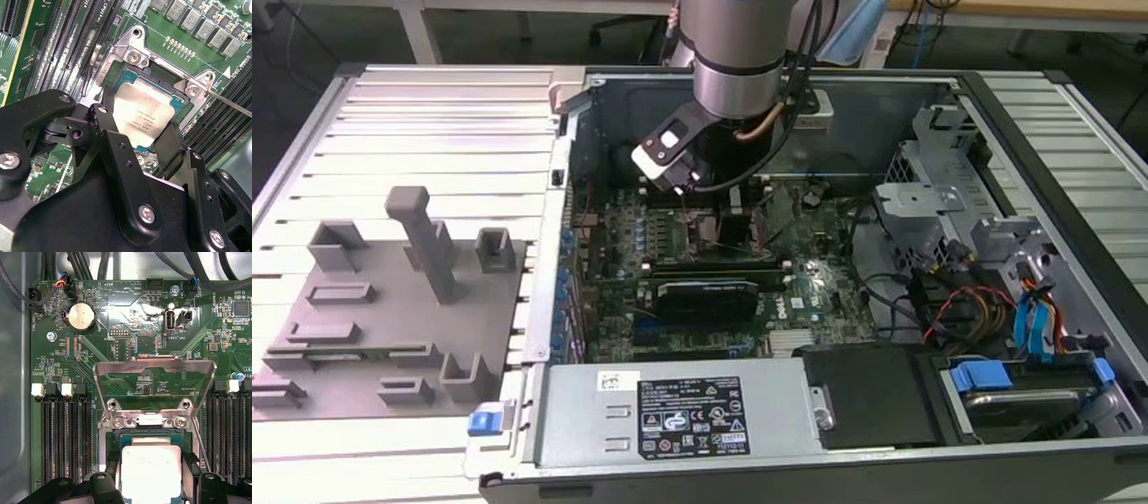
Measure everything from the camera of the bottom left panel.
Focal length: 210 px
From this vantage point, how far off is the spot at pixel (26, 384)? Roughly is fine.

16 centimeters

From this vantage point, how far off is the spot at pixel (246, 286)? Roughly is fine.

16 centimeters

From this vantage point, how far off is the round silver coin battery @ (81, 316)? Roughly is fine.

16 centimeters

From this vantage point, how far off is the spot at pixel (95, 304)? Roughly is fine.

16 centimeters

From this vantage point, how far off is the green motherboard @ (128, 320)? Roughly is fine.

16 centimeters

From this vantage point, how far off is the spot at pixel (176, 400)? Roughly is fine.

16 centimeters

